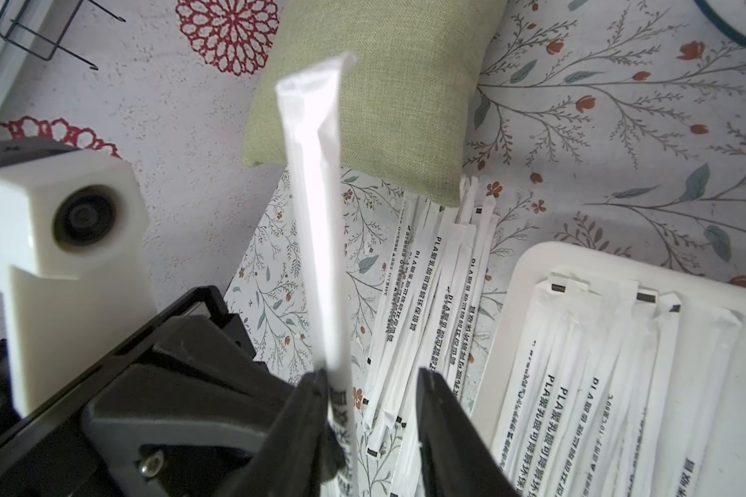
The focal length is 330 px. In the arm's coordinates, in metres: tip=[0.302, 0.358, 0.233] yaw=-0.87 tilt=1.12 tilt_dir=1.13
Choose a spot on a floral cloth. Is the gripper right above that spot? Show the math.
Floral cloth: pixel (653, 142)
Where the gripper would land: (559, 396)
Gap right in the picture ~ 0.106 m
Gap up in the picture ~ 0.164 m
Picture right, in the arm's axes = (cos(yaw), sin(yaw)) = (cos(-0.87), sin(-0.87)) = (0.645, -0.764)
Picture up, in the arm's axes = (-sin(yaw), cos(yaw)) = (0.764, 0.645)
Move = gap right * picture right + gap up * picture up = 0.106 * (0.645, -0.764) + 0.164 * (0.764, 0.645) = (0.194, 0.025) m
Goal = tip + move = (0.302, 0.358) + (0.194, 0.025) = (0.496, 0.383) m
Distance to move = sqrt(0.194**2 + 0.025**2) = 0.196 m
Lined up (within 0.02 m)? 0.196 >= 0.02, so no
